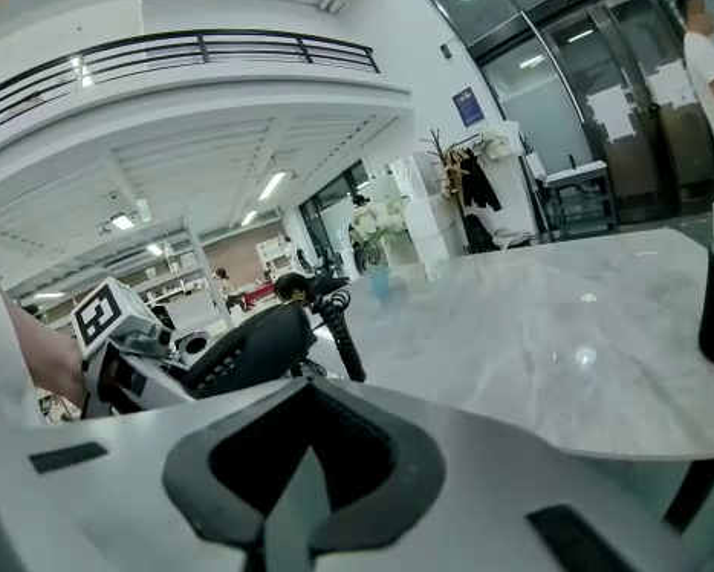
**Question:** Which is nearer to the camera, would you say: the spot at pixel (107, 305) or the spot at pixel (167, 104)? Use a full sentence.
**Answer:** In the depth comparison of the spot at pixel (107, 305) and the spot at pixel (167, 104), the closer one is the spot at pixel (107, 305).

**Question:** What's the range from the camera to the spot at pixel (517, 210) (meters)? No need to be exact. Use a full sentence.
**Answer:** The distance from the camera to the spot at pixel (517, 210) is 2.4 metres.

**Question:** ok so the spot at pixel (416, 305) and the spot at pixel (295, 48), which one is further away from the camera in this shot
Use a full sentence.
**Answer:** Depth comparison of the spot at pixel (416, 305) and the spot at pixel (295, 48): the farther is the spot at pixel (295, 48).

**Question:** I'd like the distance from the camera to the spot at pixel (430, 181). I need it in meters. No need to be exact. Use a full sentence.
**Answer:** The distance between the lens and the spot at pixel (430, 181) is 2.8 metres.

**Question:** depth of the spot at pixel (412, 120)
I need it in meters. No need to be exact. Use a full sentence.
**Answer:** The depth at the spot at pixel (412, 120) is 2.7 metres.

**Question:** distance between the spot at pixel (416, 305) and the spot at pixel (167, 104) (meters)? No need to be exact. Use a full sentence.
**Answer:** The spot at pixel (416, 305) and the spot at pixel (167, 104) sit about 2.2 metres from each other.

